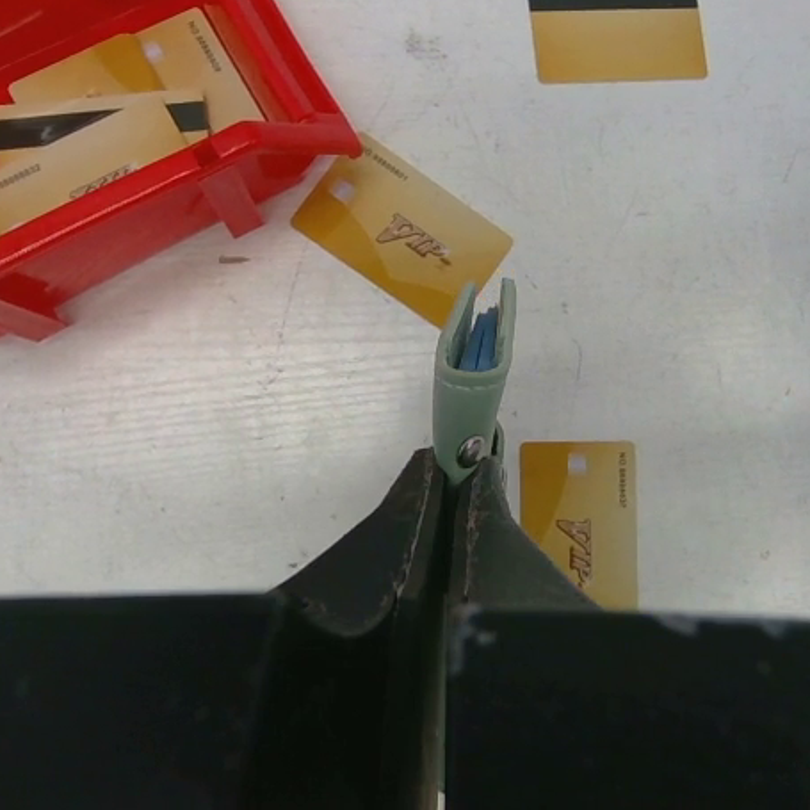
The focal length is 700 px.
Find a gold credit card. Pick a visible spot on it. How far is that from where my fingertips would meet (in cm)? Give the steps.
Where the fingertips would meet: at (455, 471), depth: about 14.9 cm
Gold credit card: at (607, 27), depth: about 33.1 cm
Ahead = object depth - fingertip depth = 33.1 - 14.9 = 18.2 cm
Right of the fingertips: about 6.6 cm
Down from the fingertips: about -19.0 cm
Distance = sqrt(ahead^2 + right^2 + down^2) = sqrt(18.2^2 + 6.6^2 + (-19.0)^2) = 27.1 cm
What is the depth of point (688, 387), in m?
0.324
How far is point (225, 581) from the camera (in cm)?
28.8
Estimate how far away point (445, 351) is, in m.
0.131
